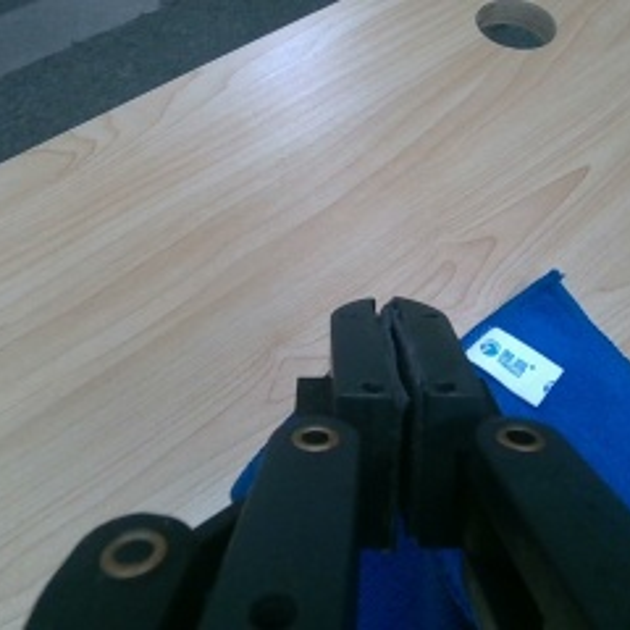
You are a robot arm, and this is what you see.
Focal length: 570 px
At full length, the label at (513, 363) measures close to 3.4 centimetres.
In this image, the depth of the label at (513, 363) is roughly 23.0 centimetres.
